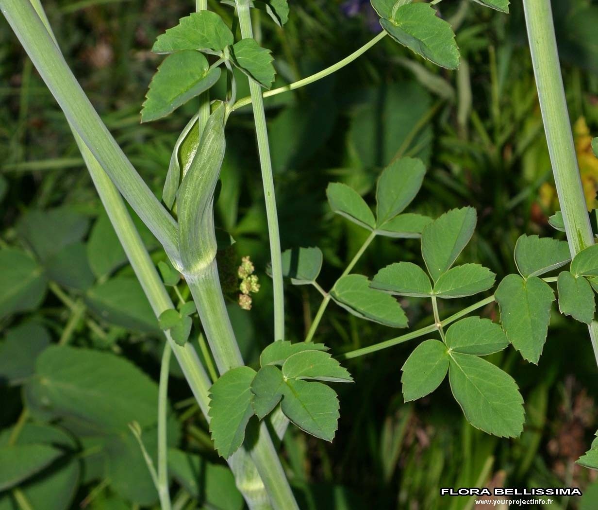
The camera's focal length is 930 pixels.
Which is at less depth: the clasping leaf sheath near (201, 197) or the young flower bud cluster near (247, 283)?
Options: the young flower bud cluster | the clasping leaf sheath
the clasping leaf sheath
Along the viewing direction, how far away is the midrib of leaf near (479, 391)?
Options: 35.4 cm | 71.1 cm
35.4 cm
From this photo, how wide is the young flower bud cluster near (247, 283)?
0.8 cm
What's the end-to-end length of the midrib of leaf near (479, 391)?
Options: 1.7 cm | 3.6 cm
3.6 cm
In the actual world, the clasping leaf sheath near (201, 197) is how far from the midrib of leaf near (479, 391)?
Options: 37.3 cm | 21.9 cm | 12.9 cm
12.9 cm
